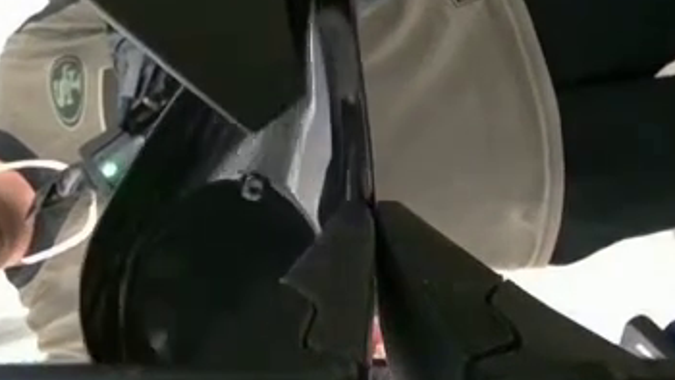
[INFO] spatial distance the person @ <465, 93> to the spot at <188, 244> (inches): 26.7
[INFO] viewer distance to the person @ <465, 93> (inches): 29.8
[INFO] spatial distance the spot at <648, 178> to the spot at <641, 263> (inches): 62.4
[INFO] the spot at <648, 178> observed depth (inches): 31.9
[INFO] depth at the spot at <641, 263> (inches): 87.7
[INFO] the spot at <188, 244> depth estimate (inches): 4.5
